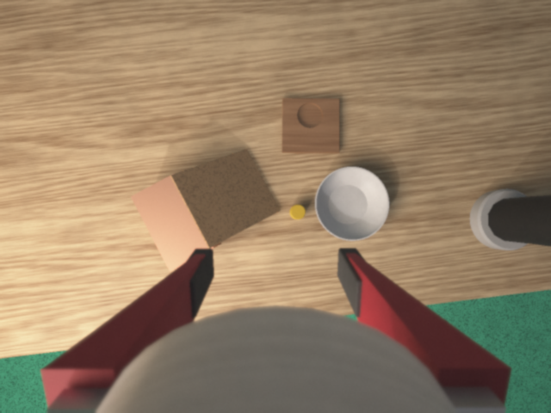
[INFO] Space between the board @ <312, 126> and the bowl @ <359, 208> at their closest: 3.0 cm
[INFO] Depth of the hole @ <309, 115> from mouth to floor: 0.5 cm
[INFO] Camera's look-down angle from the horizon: 88°
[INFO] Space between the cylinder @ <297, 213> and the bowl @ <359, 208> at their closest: 1.4 cm
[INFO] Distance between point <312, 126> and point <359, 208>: 14.3 cm
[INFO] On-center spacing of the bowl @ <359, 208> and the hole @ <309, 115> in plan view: 14.6 cm
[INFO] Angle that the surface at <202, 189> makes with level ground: 32°
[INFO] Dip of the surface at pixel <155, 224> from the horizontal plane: 0°
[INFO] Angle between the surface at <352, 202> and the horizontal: 0°
